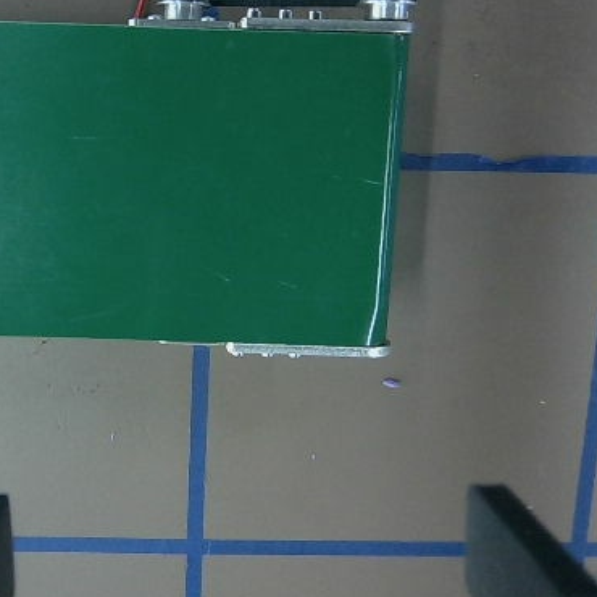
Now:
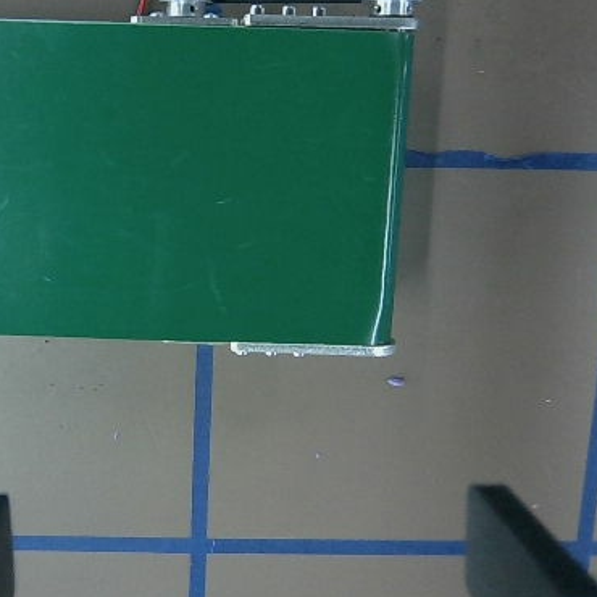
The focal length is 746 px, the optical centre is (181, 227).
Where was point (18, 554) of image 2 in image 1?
[17, 555]
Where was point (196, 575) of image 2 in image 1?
[192, 576]
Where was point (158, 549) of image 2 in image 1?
[155, 550]
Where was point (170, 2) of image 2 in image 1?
[167, 5]
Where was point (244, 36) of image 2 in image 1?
[242, 39]
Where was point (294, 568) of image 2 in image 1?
[290, 569]
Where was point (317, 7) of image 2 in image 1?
[313, 10]
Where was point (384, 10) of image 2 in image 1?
[380, 13]
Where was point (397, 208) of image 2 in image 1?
[393, 211]
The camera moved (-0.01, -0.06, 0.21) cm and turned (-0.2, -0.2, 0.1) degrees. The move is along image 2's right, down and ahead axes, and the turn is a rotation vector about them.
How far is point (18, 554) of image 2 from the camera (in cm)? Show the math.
Same point in image 1: (17, 555)
Lens distortion: small
Corrected for the turn = (17, 555) rotated by (0.2, 0.2, -0.1) degrees = (21, 552)
Parallax in x = 21 - 18 = 3 px, too small to triangulate
Estimated depth: about 46.1 cm
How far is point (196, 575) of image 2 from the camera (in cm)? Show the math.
Same point in image 1: (192, 576)
Lens distortion: small
Corrected for the turn = (192, 576) rotated by (0.2, 0.2, -0.1) degrees = (195, 573)
Parallax in y = 573 - 575 = -2 px, too small to triangulate
Estimated depth: about 46.4 cm
